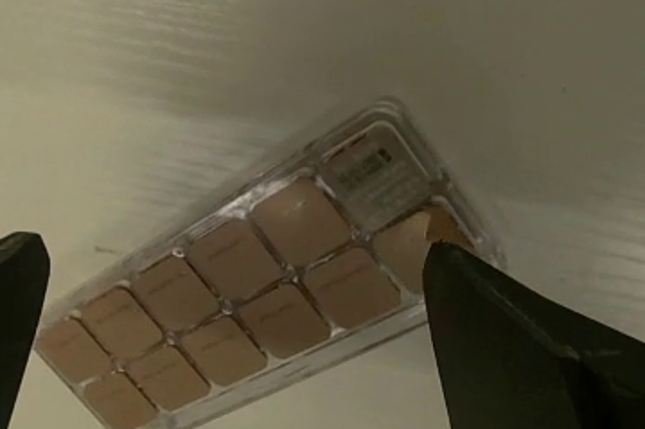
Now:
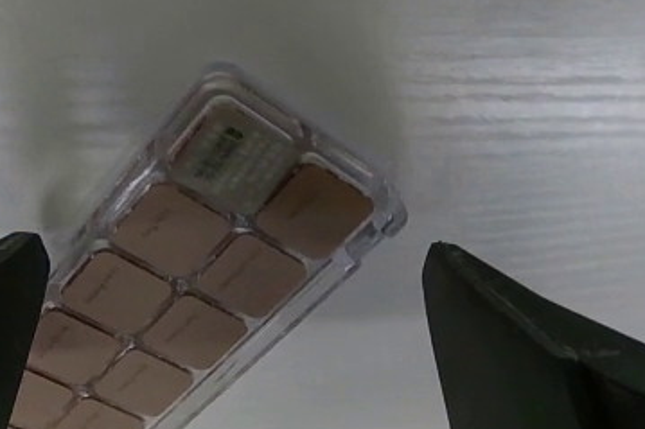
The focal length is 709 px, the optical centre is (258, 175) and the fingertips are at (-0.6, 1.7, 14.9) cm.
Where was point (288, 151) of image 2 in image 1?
[423, 187]
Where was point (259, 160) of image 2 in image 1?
[396, 186]
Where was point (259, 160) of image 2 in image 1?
[396, 186]
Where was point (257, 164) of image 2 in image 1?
[394, 189]
